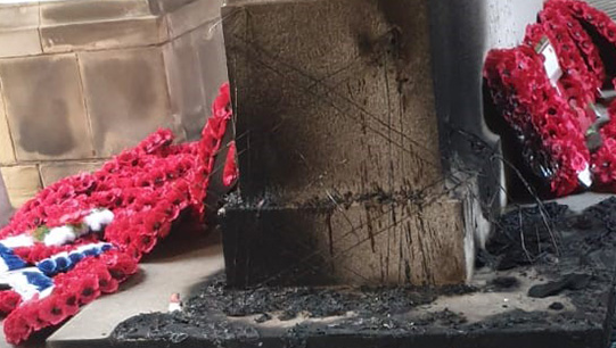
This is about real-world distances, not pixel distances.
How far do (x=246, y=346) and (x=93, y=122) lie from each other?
115 inches

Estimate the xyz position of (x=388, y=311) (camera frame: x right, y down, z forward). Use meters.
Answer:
(0.23, 0.39, 3.17)

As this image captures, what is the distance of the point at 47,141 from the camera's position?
5869 mm

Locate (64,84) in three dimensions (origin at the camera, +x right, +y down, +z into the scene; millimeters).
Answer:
(-1228, -449, 5764)

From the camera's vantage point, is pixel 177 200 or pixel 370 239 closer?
pixel 370 239

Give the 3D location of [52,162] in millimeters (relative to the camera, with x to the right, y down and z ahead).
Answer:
(-1316, -60, 5891)

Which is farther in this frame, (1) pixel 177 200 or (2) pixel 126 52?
(2) pixel 126 52

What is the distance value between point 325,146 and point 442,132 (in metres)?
0.35

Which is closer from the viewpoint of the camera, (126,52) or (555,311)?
(555,311)

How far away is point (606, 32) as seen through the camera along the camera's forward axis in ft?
18.5

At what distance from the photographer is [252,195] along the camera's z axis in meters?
3.42

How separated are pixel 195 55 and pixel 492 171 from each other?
2647 mm

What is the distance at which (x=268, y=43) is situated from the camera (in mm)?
3291

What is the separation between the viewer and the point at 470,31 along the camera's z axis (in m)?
3.76

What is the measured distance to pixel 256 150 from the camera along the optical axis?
3.37m

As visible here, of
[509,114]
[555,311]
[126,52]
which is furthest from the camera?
[126,52]

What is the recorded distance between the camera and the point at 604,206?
381 cm

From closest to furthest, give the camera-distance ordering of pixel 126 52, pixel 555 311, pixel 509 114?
pixel 555 311 < pixel 509 114 < pixel 126 52

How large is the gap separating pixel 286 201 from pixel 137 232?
77 cm

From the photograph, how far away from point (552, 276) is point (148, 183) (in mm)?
2052

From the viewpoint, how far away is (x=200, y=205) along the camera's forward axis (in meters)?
4.08

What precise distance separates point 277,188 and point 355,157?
0.27 meters

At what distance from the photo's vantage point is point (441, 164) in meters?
3.27
